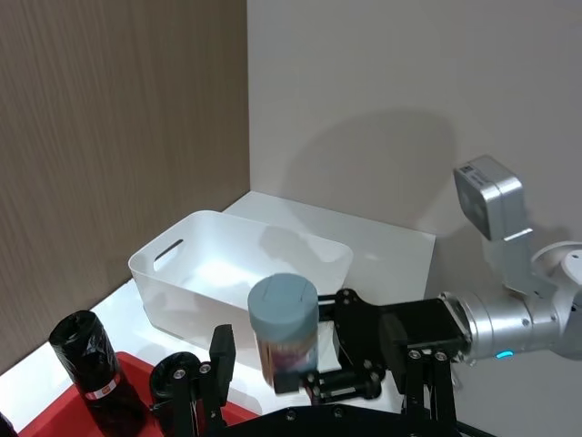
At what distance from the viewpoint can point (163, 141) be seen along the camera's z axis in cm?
63.3

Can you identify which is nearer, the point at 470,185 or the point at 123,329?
the point at 470,185

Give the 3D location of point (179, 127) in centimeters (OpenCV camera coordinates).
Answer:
(-20.8, -15.7, 66.0)

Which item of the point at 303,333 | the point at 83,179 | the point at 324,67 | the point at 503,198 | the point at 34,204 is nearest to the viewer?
the point at 503,198

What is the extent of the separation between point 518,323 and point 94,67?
0.56 metres

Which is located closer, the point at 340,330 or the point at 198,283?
the point at 340,330

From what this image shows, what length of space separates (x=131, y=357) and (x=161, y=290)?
0.301 feet

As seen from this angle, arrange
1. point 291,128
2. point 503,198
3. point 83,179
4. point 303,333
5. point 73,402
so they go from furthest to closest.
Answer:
1. point 291,128
2. point 83,179
3. point 73,402
4. point 303,333
5. point 503,198

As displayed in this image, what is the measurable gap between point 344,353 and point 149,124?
49.8cm

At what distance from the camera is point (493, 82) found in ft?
2.02

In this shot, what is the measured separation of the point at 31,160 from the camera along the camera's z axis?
0.44m

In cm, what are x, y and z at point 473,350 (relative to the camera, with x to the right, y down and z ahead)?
(13.9, 10.6, 27.4)

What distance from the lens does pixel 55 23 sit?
0.42m

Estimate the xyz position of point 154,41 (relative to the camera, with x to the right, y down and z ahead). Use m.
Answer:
(-0.218, -0.270, 0.560)

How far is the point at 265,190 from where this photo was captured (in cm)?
90.7

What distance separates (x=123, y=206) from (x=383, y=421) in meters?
0.56

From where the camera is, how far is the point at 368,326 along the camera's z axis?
27.7 cm

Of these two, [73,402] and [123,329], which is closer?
[73,402]

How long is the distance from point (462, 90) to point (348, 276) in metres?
0.39

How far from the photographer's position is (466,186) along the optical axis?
0.23 metres

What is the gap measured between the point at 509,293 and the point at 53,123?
53.7cm

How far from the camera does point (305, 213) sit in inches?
33.08

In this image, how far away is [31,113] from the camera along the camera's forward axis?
16.72 inches
